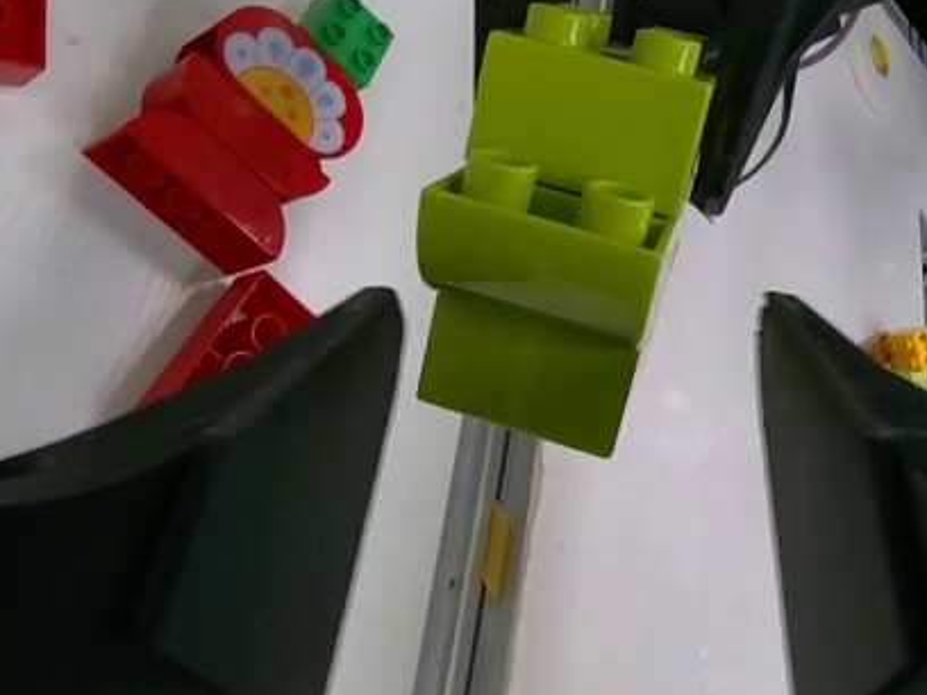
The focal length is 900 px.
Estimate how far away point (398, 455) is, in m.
0.358
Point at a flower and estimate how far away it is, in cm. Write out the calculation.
Location: (278, 71)
Edge pixels: (245, 33), (341, 129)
Apparent span = √((341 − 245)² + (129 − 33)²) = 136 px
Physical span ≈ 4.7 cm
Distance from the camera = focal length × physical span ÷ apparent span = 900 × 4.7 ÷ 136 = 31.1 cm
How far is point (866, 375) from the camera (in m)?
0.104
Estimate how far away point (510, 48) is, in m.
0.126
